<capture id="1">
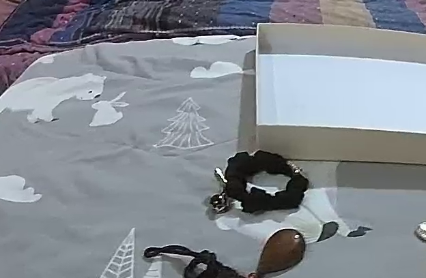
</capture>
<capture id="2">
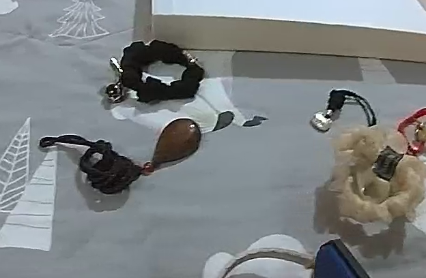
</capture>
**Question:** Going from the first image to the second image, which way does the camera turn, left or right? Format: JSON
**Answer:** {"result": "right"}

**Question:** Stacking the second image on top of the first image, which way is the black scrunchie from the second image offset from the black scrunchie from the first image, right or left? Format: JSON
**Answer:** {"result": "left"}

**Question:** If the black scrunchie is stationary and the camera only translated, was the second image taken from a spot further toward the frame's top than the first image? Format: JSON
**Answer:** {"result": "no"}

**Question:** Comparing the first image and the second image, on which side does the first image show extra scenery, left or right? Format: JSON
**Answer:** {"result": "left"}

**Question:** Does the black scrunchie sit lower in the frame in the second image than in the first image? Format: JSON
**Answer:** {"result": "no"}

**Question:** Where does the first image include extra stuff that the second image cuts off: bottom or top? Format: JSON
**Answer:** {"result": "top"}

